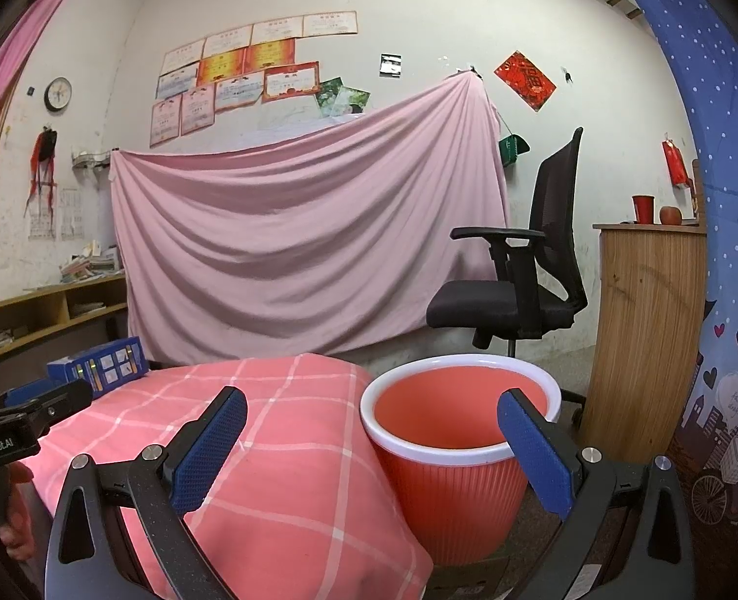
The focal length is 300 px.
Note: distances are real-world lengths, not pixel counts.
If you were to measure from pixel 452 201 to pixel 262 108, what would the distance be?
964 mm

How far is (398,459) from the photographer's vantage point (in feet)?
0.954

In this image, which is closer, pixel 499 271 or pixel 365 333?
pixel 499 271

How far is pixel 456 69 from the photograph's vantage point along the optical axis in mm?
1128

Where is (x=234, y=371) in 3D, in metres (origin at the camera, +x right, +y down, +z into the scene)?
(-0.238, 0.127, 0.483)

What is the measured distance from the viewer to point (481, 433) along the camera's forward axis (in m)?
0.455

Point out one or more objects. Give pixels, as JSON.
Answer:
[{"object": "blue box", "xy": [103, 367]}, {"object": "wooden cabinet", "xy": [649, 338]}]

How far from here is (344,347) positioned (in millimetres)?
1245

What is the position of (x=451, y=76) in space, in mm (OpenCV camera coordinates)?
(404, -1086, 1121)

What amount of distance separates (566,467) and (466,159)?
4.396ft

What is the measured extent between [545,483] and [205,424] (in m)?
0.104

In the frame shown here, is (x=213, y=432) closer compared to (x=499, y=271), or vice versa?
(x=213, y=432)

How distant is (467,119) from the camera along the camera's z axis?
1.133 m

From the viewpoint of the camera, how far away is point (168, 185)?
1.061 meters

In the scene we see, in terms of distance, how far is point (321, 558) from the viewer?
14.2 centimetres

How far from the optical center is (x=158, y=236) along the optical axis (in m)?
1.067

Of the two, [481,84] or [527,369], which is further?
[481,84]

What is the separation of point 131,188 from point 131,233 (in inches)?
8.64
